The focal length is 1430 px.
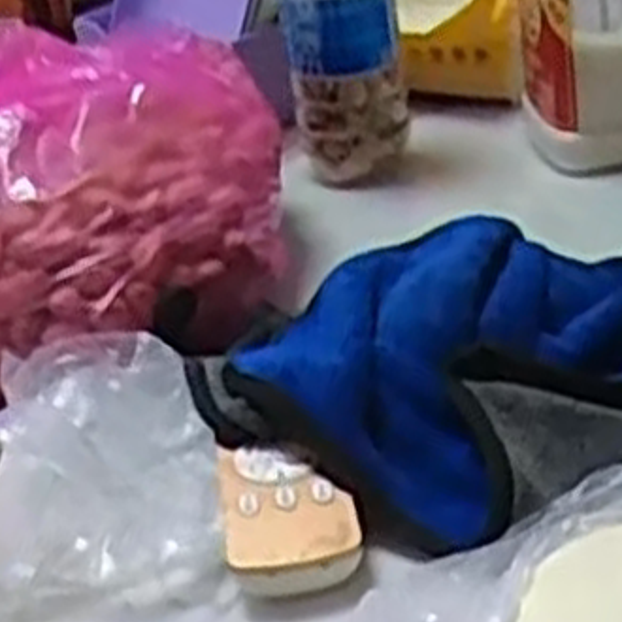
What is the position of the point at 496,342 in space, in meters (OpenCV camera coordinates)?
(0.071, 0.012, 0.542)

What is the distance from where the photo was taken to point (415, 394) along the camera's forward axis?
526 mm

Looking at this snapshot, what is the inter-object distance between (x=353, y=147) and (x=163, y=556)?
32.6 cm

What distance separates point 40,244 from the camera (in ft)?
1.927

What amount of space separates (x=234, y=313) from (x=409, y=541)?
0.159 meters

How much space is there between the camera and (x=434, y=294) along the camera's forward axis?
0.560m

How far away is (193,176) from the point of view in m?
0.633

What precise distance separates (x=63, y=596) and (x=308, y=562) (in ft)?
0.293

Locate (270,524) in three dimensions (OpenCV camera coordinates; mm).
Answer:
(-14, 74, 492)

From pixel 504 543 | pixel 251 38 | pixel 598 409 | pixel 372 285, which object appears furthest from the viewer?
pixel 251 38

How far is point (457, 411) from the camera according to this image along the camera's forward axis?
52.0cm

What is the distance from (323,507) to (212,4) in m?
0.468

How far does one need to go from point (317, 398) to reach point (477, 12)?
373 millimetres

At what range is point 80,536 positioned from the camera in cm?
50.7

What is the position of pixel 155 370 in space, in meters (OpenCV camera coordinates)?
(-0.060, 0.023, 0.559)

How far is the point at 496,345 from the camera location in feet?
1.764

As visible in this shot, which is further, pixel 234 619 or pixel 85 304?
pixel 85 304

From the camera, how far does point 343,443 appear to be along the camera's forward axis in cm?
50.9

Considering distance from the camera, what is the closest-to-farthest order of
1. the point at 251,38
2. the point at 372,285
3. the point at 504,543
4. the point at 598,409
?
the point at 504,543 < the point at 598,409 < the point at 372,285 < the point at 251,38

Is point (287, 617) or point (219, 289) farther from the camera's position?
point (219, 289)

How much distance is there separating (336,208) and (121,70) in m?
0.179

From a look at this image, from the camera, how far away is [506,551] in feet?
1.525

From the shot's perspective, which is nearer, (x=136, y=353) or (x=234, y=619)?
(x=234, y=619)
